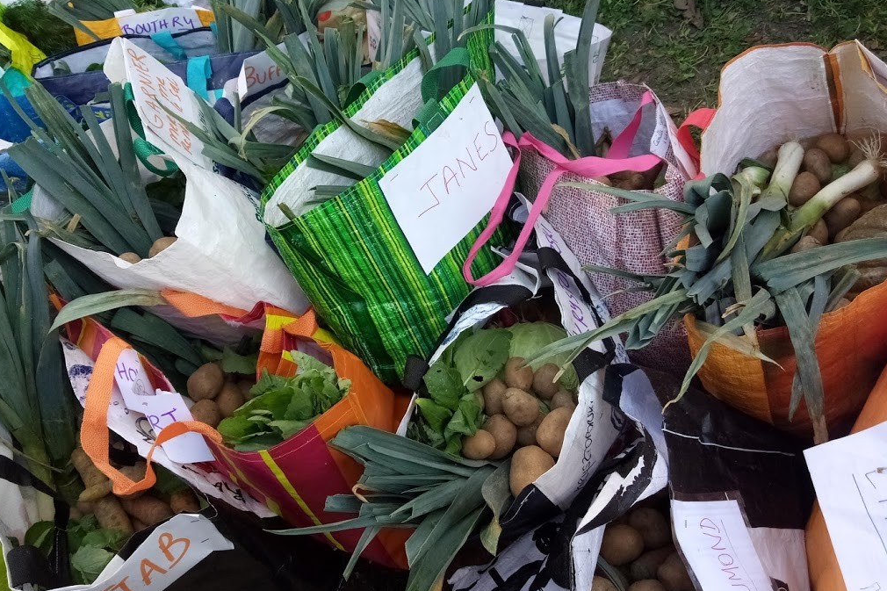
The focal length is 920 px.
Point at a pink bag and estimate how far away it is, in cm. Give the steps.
Position in the image: (593, 209)
Edges: (591, 89), (635, 362)
Apparent span = √((635 - 591)² + (362 - 89)²) = 277 px
True span ≈ 38.8 cm
Distance from the camera = focal length · true span / apparent span = 920 · 38.8 / 277 = 128.9 cm
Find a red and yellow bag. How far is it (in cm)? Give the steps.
Position in the image: (284, 463)
Edges: (93, 378), (408, 531)
Apparent span = √((408 - 93)² + (531 - 378)²) = 350 px
True span ≈ 48.7 cm
Distance from the camera = focal length · true span / apparent span = 920 · 48.7 / 350 = 128.0 cm
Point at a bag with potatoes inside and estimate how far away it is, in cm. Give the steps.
Position in the image: (241, 420)
Edges: (69, 373), (392, 429)
Apparent span = √((392 - 69)² + (429 - 373)²) = 328 px
True span ≈ 45.7 cm
Distance from the camera = focal length · true span / apparent span = 920 · 45.7 / 328 = 128.2 cm
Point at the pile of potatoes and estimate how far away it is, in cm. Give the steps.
Position in the image: (523, 421)
Edges: (513, 494), (537, 368)
Apparent span = √((537 - 513)² + (494 - 368)²) = 128 px
True span ≈ 17.4 cm
Distance from the camera = focal length · true span / apparent span = 920 · 17.4 / 128 = 125.1 cm
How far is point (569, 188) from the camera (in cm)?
127.0
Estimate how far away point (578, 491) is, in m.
1.202
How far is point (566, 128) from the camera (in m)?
1.394
